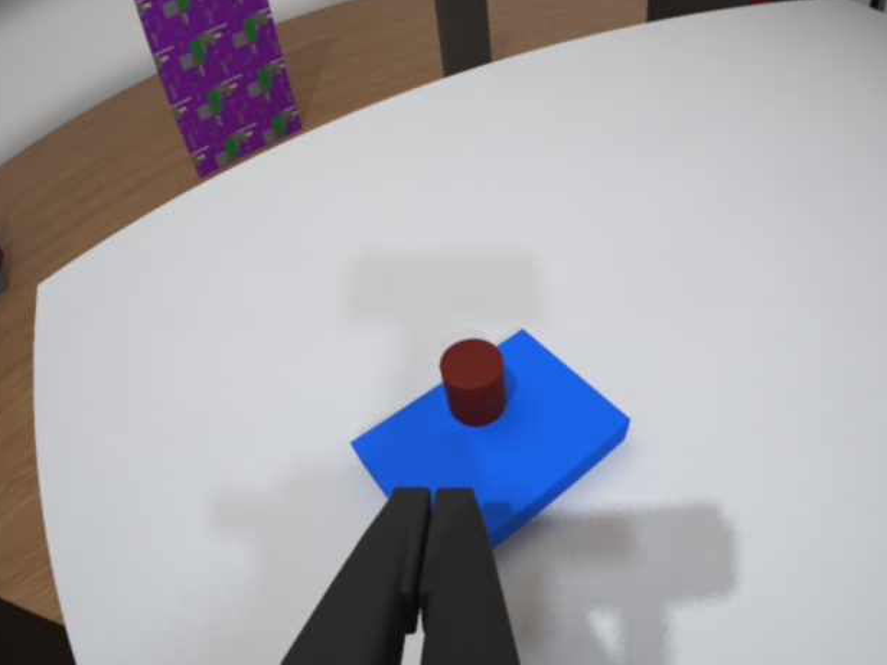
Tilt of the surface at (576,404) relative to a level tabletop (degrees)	0
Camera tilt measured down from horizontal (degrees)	48
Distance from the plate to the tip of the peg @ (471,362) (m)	0.020
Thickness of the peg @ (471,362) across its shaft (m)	0.019
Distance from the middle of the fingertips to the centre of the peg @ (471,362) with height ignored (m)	0.050
